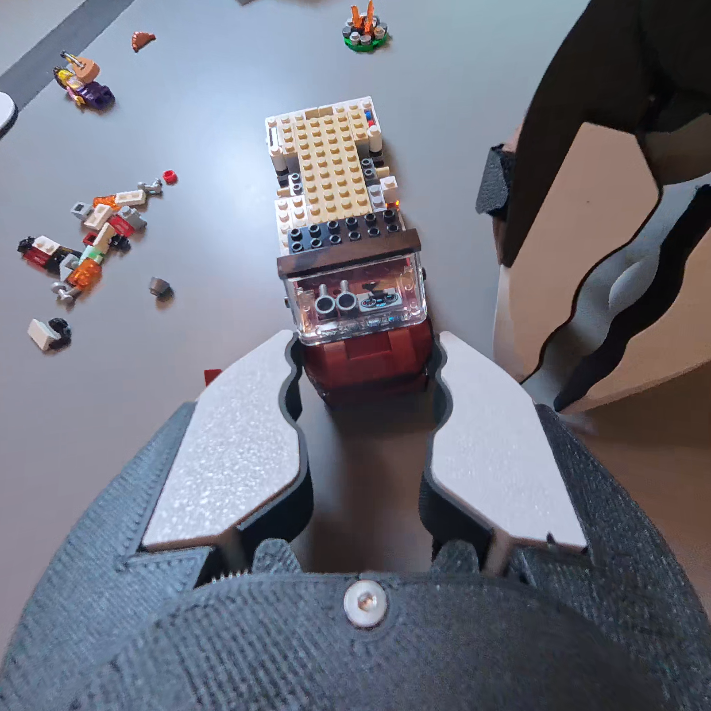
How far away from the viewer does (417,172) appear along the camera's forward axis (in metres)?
0.212

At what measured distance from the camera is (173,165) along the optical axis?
0.773ft

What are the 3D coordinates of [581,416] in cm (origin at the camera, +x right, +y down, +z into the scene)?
(9.7, 2.6, 14.8)

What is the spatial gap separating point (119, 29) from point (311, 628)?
0.442 metres

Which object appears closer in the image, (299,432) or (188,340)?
(299,432)

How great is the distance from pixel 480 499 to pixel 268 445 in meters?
0.046

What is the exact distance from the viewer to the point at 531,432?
0.268 feet

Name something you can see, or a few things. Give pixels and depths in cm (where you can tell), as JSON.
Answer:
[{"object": "brick-built vehicle", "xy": [348, 210]}, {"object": "grey table", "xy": [472, 49], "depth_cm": 25.1}, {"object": "dark red hood", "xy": [366, 362], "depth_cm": 12.9}, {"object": "small campfire build", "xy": [365, 33], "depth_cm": 25.9}]

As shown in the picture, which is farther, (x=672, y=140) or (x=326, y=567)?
(x=326, y=567)

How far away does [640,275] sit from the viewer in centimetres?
14.1

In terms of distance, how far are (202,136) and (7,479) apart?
22.2cm

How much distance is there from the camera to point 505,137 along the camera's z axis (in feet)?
0.705

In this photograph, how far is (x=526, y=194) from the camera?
10.1 cm

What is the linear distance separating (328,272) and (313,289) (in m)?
0.013

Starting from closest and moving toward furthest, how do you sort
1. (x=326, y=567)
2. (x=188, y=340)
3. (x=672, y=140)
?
1. (x=672, y=140)
2. (x=326, y=567)
3. (x=188, y=340)

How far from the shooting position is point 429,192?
0.205 meters

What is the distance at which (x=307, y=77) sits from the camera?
257mm

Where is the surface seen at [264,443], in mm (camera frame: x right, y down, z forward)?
(-20, 20, 80)
